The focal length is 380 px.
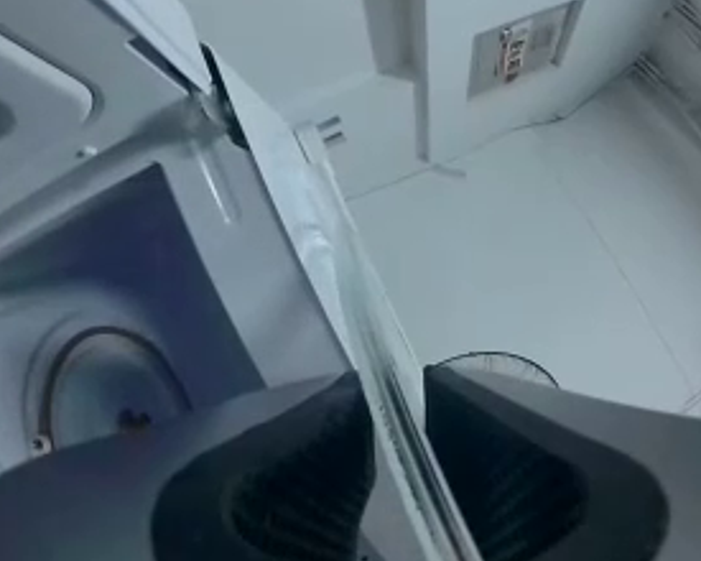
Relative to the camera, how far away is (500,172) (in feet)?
6.066

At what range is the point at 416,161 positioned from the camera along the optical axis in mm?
1856

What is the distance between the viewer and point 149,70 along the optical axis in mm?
80

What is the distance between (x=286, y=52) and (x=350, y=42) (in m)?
0.227

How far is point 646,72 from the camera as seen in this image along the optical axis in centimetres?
164.1

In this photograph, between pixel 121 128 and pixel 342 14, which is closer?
pixel 121 128

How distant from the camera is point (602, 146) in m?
1.765

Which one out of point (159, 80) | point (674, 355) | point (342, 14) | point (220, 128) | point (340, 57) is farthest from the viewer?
point (674, 355)

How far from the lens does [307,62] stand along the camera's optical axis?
1.162 meters

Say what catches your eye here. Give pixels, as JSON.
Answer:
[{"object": "plate", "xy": [347, 279]}, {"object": "open oven chamber", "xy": [77, 386]}]

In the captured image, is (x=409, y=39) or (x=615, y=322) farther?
(x=615, y=322)

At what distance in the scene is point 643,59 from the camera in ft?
5.270

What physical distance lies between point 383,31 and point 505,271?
1.229 meters

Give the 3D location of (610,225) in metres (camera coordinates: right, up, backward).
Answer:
(1.326, 0.222, -1.708)

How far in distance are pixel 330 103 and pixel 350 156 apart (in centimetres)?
34.1

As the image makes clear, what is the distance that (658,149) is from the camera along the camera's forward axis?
1.685m

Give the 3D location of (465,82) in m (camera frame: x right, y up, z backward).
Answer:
(0.454, 0.771, -1.334)

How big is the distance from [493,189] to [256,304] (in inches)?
75.71
